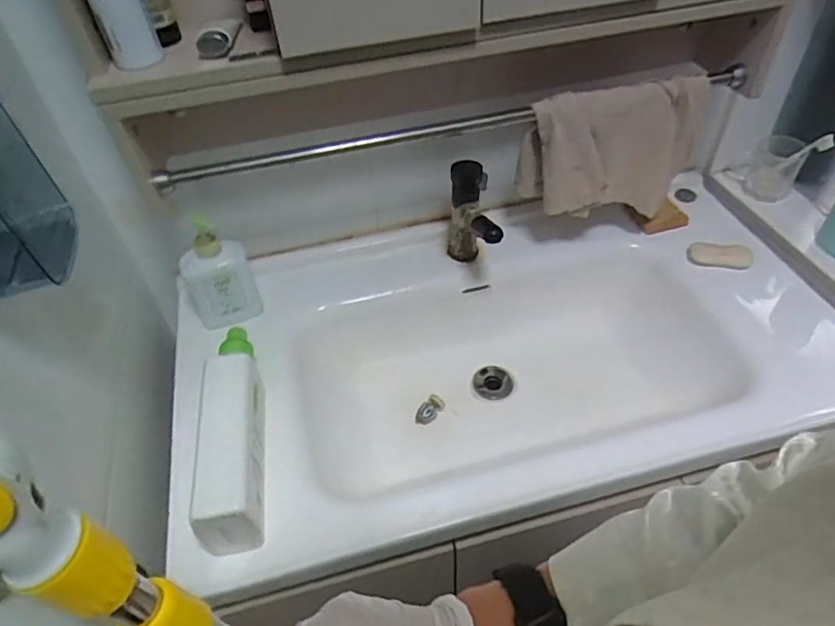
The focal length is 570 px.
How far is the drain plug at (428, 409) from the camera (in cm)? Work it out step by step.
Edge pixels: (440, 398), (417, 424)
Actual span ≈ 5.3 cm
Span in the image = √((440 - 417)² + (424 - 398)²) = 35 px
Distance from the camera = focal length · actual span / span in the image = 570 · 5.3 / 35 = 86.3 cm
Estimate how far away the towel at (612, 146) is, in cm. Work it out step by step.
Edge pixels: (521, 143), (694, 143)
Actual span ≈ 24.0 cm
Span in the image = 694 - 521 = 173 px
Distance from the camera = focal length · actual span / span in the image = 570 · 24.0 / 173 = 79.1 cm
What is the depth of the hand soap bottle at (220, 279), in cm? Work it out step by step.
Edge pixels: (194, 215), (234, 325)
Actual span ≈ 16.3 cm
Span in the image = √((234 - 194)² + (325 - 215)²) = 117 px
Distance from the camera = focal length · actual span / span in the image = 570 · 16.3 / 117 = 79.4 cm
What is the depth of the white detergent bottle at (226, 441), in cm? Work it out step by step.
Edge pixels: (229, 329), (229, 555)
Actual span ≈ 26.4 cm
Span in the image = 555 - 329 = 226 px
Distance from the camera = focal length · actual span / span in the image = 570 · 26.4 / 226 = 66.6 cm
